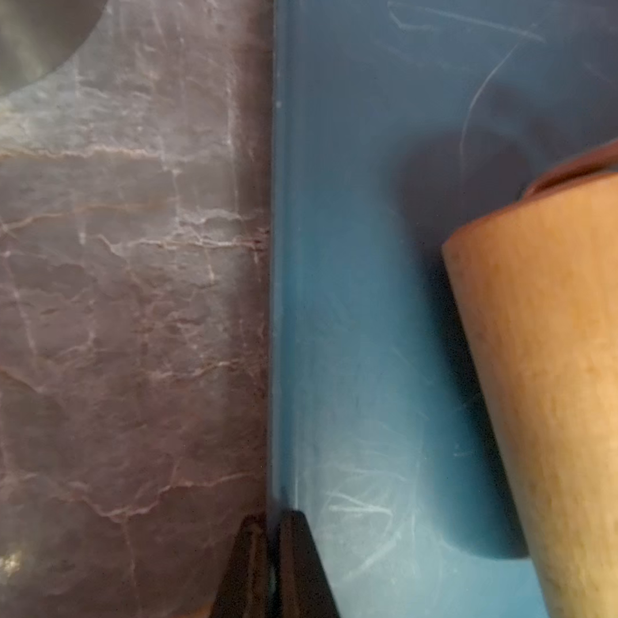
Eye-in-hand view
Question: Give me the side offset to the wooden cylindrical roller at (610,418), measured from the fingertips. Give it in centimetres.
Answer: I'd say 6.4cm right.

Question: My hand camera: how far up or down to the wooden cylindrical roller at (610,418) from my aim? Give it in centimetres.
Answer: I'd say 3.8cm up.

